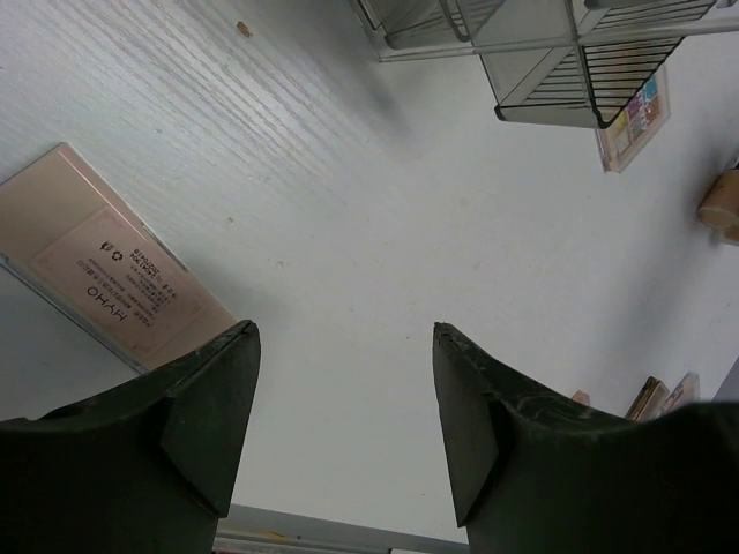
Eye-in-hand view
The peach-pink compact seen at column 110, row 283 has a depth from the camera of 18 centimetres.
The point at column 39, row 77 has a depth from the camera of 16 centimetres.
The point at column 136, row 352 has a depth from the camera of 19 centimetres.
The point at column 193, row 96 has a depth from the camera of 18 centimetres.
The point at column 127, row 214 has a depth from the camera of 18 centimetres.
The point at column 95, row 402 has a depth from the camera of 8 centimetres.
